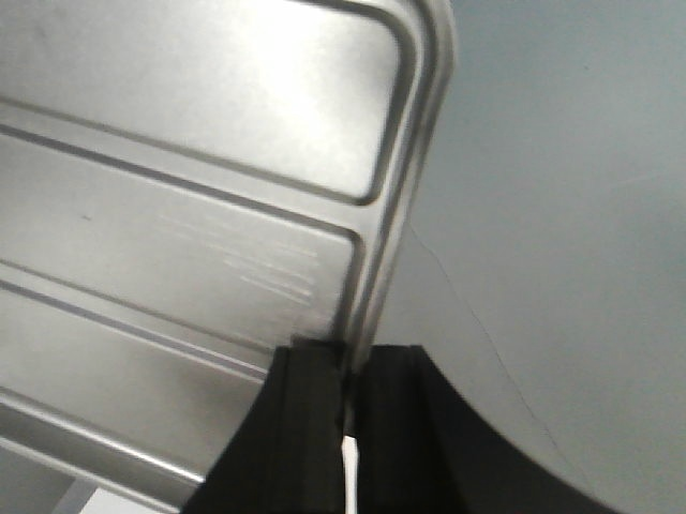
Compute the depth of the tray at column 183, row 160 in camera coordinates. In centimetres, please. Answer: 11.8 centimetres
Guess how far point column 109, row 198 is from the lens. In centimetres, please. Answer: 12.3 centimetres
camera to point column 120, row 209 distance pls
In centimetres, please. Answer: 12.3 centimetres
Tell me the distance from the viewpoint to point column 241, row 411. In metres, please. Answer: 0.132 metres
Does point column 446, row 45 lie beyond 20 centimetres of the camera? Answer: no
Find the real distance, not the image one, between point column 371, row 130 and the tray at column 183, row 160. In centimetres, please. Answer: 4.2 centimetres
